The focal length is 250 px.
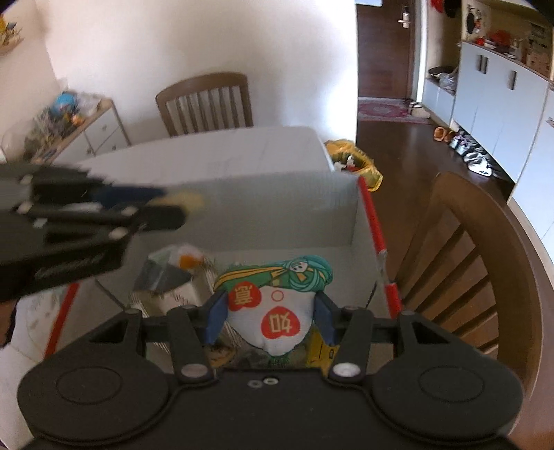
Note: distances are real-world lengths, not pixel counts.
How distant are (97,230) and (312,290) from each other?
111 millimetres

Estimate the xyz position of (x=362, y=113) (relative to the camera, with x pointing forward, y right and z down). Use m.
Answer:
(2.178, 0.877, -1.199)

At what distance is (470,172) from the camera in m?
1.507

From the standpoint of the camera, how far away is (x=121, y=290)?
9.99 inches

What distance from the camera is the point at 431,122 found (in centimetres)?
203.5

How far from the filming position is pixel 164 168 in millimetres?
494

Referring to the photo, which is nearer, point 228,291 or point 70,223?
point 70,223

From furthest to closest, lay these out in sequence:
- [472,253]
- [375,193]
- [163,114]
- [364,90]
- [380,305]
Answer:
[364,90] > [375,193] > [163,114] > [472,253] > [380,305]

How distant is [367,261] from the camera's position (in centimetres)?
22.1

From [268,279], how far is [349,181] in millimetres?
144

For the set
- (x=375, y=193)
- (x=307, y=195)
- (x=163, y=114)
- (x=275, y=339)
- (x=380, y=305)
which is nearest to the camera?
(x=275, y=339)

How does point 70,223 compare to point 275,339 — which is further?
point 275,339

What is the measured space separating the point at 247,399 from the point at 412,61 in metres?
3.125

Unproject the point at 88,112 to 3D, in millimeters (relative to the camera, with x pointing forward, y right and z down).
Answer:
(970, -943, -647)

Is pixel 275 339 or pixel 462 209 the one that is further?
pixel 462 209

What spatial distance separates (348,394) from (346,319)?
0.053 m

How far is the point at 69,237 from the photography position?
0.275 ft

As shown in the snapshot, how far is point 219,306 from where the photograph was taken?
121 mm

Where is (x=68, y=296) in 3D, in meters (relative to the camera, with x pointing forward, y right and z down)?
(0.177, -0.184, 0.054)

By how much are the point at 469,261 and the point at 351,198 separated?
0.288m

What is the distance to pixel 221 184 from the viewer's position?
251 millimetres

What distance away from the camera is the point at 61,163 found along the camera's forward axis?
76.3cm

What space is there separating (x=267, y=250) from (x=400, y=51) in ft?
9.561
